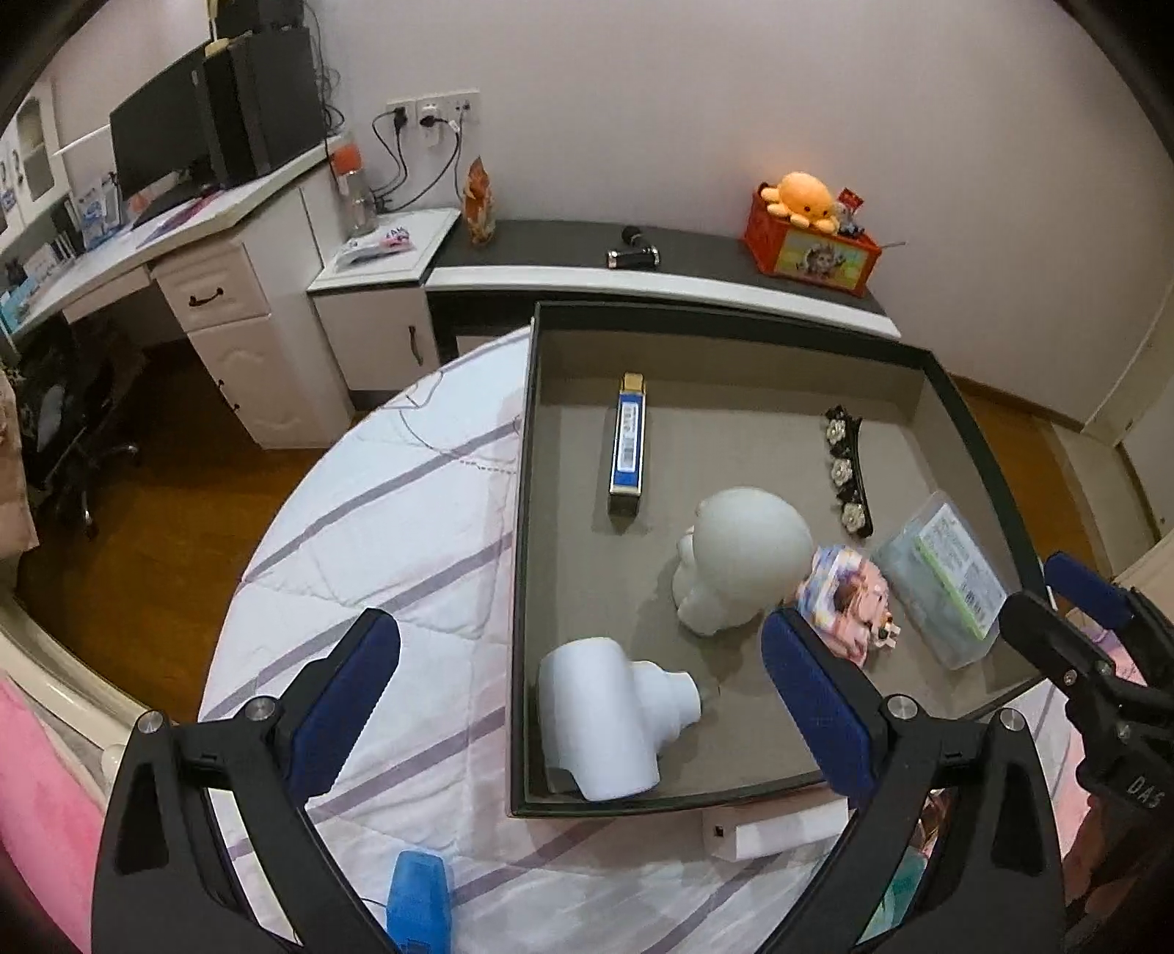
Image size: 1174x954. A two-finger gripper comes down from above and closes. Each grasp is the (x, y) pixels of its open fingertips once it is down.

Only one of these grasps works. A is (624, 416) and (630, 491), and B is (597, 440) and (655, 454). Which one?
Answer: B

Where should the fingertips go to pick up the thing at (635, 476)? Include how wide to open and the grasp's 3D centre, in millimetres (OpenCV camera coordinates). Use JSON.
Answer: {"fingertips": [[592, 443], [660, 451]], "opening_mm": 36, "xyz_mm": [27, -19, 240]}

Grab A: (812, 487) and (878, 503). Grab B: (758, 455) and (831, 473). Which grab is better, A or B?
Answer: A

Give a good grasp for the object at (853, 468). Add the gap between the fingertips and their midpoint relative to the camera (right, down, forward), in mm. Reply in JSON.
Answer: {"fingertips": [[814, 459], [865, 476]], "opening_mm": 37, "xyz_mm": [160, -9, 239]}

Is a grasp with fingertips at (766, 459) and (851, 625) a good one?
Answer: No

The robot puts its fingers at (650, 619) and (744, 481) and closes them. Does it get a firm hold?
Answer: Yes

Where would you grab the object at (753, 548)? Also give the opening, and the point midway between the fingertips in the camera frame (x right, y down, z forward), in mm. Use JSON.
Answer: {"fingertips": [[671, 506], [804, 616]], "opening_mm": 71, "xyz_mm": [64, 31, 169]}

